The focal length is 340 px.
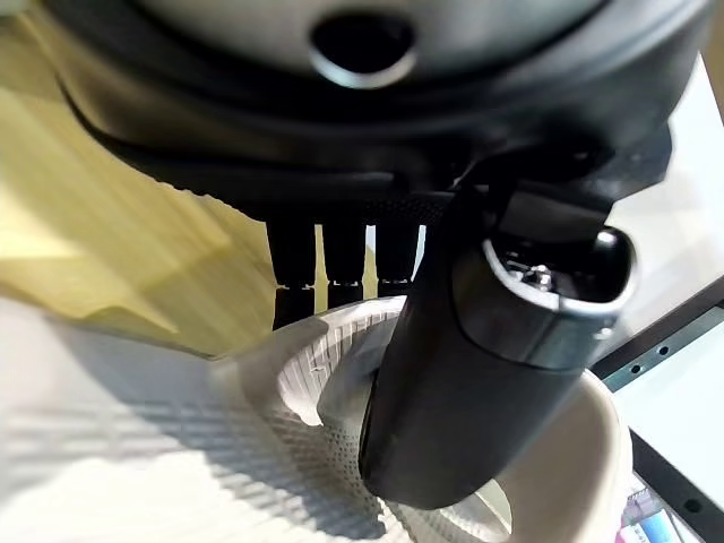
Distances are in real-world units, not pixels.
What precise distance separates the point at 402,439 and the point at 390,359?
1.8 centimetres

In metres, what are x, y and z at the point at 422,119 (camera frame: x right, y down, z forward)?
(0.006, -0.023, 0.048)

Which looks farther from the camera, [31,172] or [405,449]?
[31,172]

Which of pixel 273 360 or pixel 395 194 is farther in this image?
pixel 273 360

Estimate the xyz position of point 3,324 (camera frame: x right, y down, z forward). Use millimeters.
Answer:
(-75, 8, 67)

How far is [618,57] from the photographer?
0.041m

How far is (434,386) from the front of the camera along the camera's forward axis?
64 millimetres

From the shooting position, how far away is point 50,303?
0.098 metres

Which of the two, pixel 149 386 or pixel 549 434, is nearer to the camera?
pixel 149 386

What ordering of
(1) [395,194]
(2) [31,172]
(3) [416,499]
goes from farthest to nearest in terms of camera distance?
(2) [31,172], (3) [416,499], (1) [395,194]

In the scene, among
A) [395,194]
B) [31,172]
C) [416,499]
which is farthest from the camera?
[31,172]

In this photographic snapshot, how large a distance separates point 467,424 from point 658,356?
47.8cm

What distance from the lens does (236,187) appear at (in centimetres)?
6.2

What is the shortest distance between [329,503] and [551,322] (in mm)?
65

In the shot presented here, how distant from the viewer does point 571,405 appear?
93mm

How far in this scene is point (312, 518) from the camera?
0.247ft

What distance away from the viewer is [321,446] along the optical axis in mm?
91

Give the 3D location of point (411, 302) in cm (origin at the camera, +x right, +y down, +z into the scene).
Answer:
(0.6, 0.3, 6.7)

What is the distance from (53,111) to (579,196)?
0.594 feet

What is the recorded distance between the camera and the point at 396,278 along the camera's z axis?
14.5 centimetres

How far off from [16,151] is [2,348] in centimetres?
8.8

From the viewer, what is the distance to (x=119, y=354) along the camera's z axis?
0.074m

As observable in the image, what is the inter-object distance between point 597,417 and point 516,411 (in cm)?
4.3
